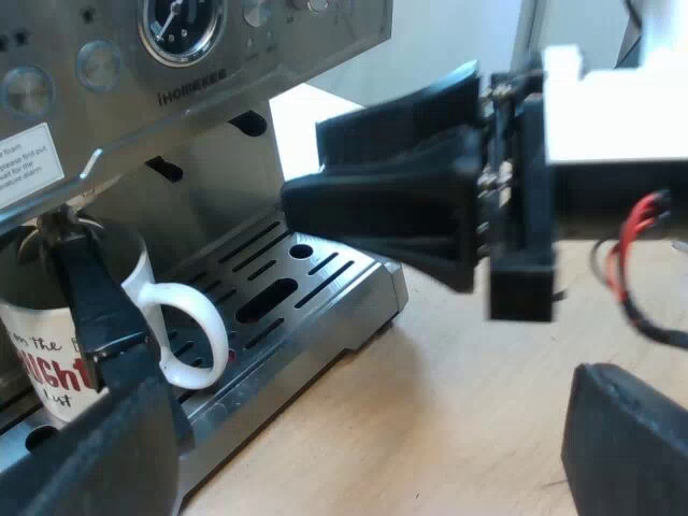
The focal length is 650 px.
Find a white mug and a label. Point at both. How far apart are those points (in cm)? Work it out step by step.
White mug: at (34, 312), depth ≈ 32.1 cm
Label: at (29, 161), depth ≈ 24.1 cm
Offset across the image ≈ 7.0 cm
Depth offset = 32.1 - 24.1 = 8.0 cm
Distance = sqrt(offset across the image^2 + depth offset^2) = sqrt(7.0^2 + 8.0^2) = 10.6 cm
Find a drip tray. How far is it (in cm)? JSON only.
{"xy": [302, 300], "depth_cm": 46.7}
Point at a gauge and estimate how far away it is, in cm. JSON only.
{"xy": [180, 29], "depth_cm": 27.2}
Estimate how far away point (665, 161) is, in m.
0.203
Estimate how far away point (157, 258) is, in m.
0.466
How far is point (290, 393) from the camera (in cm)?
44.4
